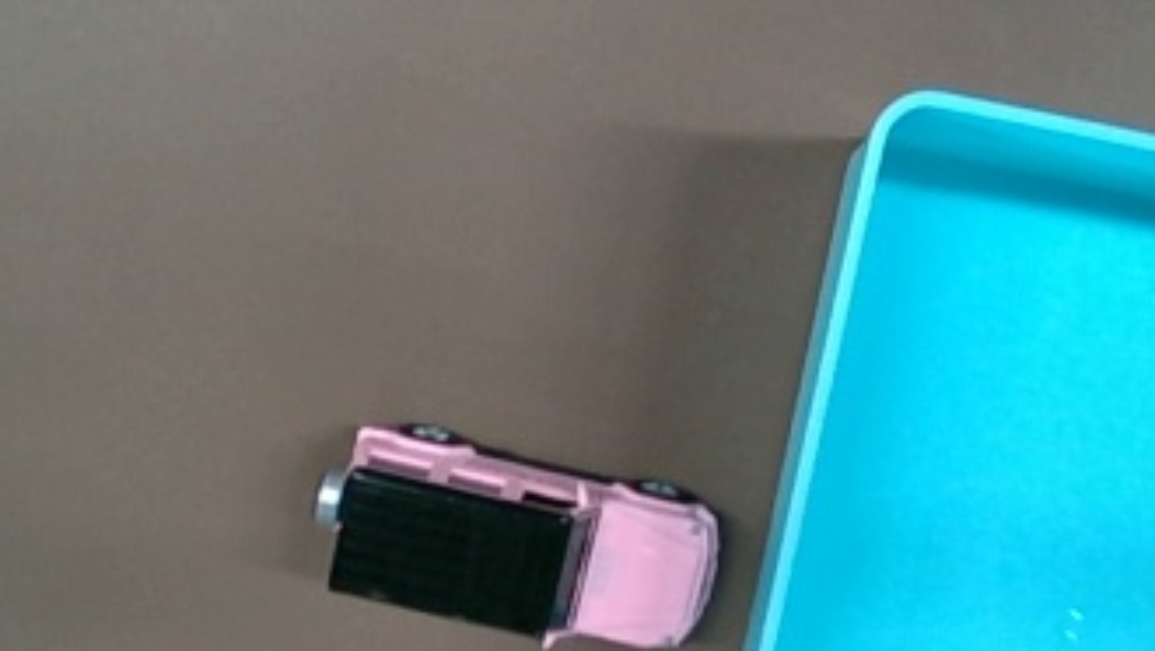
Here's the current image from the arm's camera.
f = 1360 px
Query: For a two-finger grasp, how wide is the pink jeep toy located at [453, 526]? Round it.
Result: About 5 centimetres.
